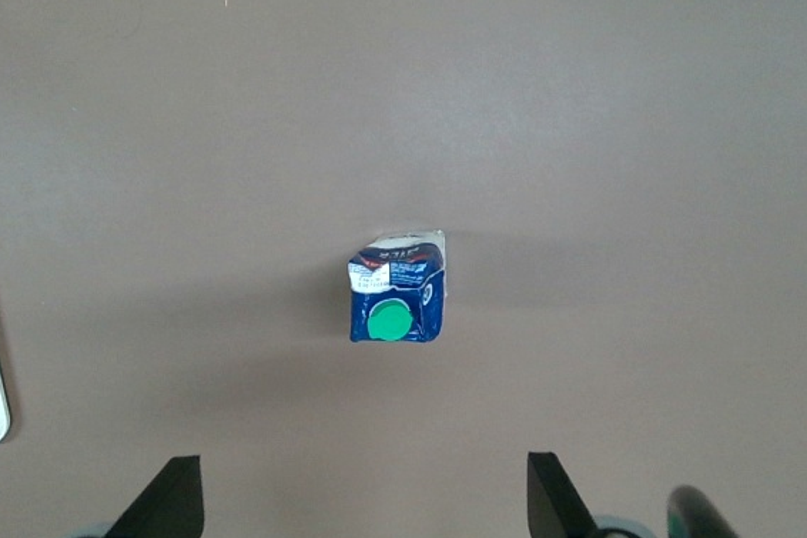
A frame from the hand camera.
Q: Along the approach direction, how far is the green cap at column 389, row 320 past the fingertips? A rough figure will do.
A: 26 centimetres
